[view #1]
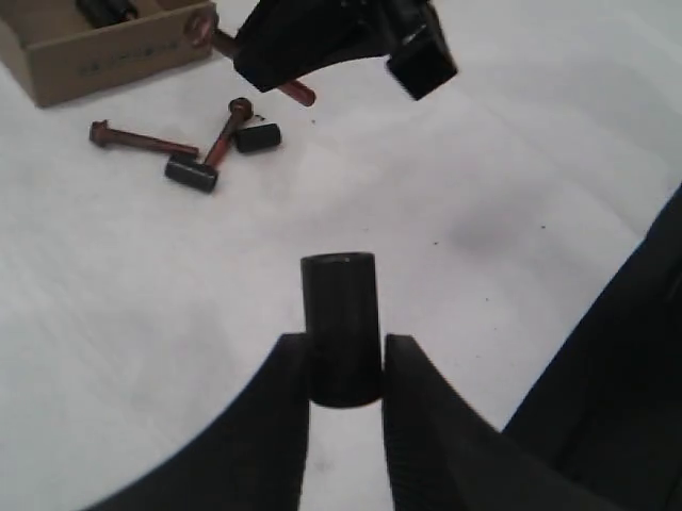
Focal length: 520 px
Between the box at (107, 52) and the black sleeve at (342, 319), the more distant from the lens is the box.
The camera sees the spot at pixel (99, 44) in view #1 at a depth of three hundred ninety-two millimetres.
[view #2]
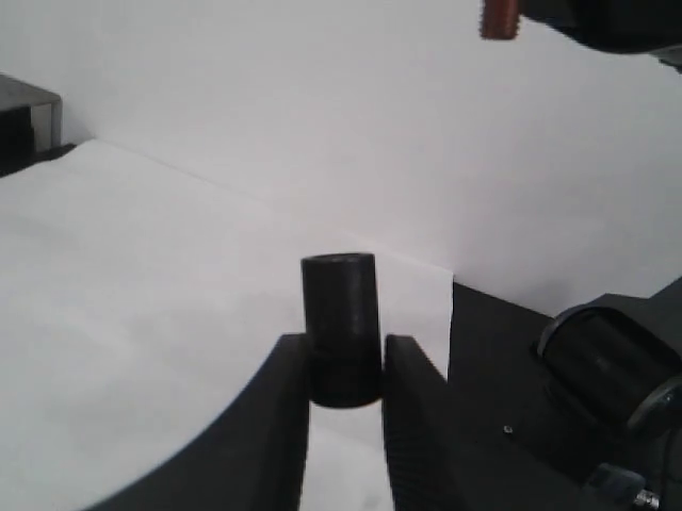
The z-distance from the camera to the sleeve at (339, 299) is one hundred fifteen millimetres.
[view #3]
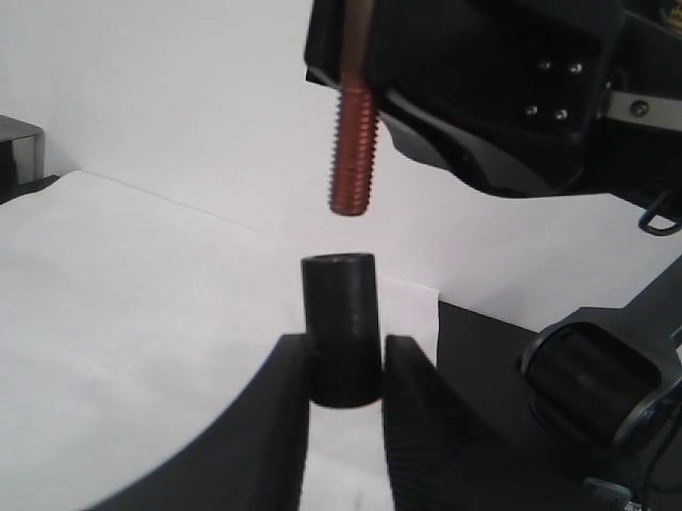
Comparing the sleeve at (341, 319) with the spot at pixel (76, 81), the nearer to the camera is the sleeve at (341, 319).
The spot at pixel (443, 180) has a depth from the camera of six hundred thirty-eight millimetres.
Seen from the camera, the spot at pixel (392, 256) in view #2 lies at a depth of six hundred ninety-three millimetres.
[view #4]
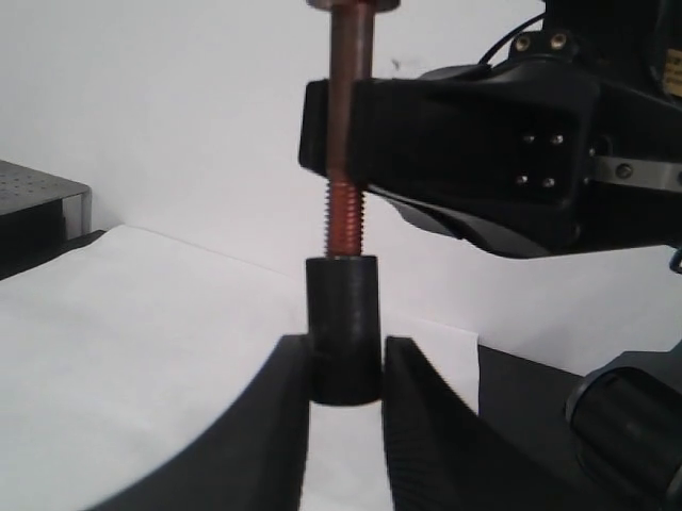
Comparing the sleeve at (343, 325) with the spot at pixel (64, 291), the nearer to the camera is the sleeve at (343, 325).
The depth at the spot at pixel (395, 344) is one hundred eight millimetres.
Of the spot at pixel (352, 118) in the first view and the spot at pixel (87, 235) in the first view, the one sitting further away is the spot at pixel (352, 118) in the first view.
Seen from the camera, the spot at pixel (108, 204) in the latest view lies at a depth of seven hundred eighty millimetres.
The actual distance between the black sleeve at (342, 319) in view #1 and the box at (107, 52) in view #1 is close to three hundred seventy-two millimetres.
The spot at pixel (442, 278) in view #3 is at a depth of six hundred eighty-eight millimetres.
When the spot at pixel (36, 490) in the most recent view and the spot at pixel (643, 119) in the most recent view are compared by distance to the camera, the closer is the spot at pixel (643, 119) in the most recent view.
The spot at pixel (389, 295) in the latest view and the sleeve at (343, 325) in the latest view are six hundred five millimetres apart.
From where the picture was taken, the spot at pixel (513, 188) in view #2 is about six hundred seven millimetres away.
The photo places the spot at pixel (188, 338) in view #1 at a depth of three hundred forty-three millimetres.
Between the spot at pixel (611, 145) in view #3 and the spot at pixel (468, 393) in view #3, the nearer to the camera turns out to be the spot at pixel (611, 145) in view #3.
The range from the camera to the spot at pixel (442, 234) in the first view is four hundred thirty-seven millimetres.
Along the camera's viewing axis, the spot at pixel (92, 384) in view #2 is four hundred nineteen millimetres out.
